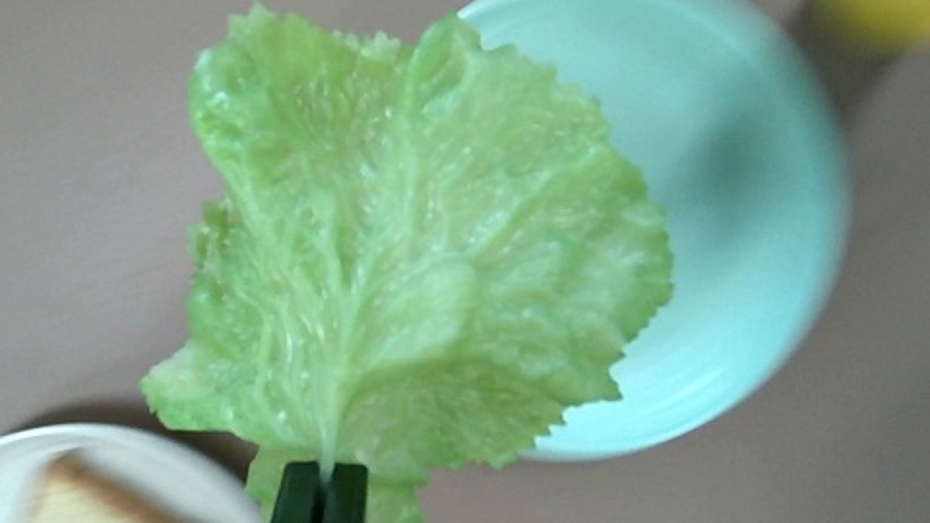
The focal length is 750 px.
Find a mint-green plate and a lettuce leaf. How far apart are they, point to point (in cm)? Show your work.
Mint-green plate: at (712, 99), depth ≈ 30.9 cm
Lettuce leaf: at (433, 254), depth ≈ 15.4 cm
Difference across the image ≈ 14.1 cm
Depth difference = 30.9 − 15.4 = 15.5 cm
Straight-line distance = √(difference across the image² + depth difference²) = √(14.1² + 15.5²) = 21.0 cm
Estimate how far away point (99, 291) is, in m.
0.355
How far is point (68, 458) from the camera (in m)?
0.345
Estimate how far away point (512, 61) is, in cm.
15.8
